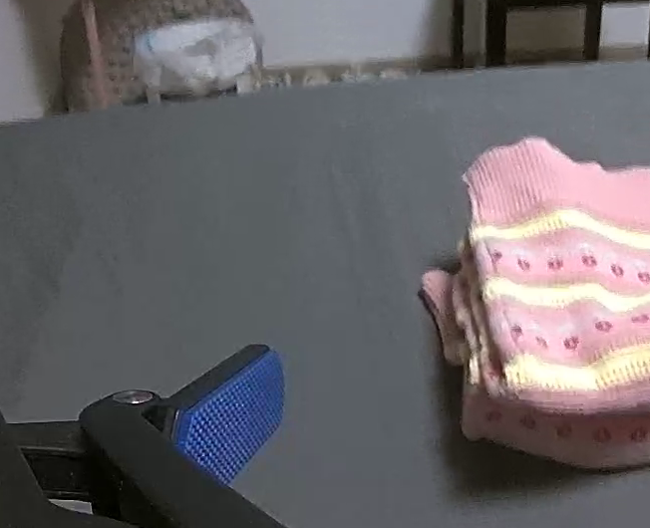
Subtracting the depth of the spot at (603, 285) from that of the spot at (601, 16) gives 1.265 m.
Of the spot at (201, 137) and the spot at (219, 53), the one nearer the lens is the spot at (201, 137).
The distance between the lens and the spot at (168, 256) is 0.479 m.
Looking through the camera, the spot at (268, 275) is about 0.454 m away.
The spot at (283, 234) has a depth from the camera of 0.485 m.
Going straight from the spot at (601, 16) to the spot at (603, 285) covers 1.484 m.
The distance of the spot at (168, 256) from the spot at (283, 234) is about 0.076 m.
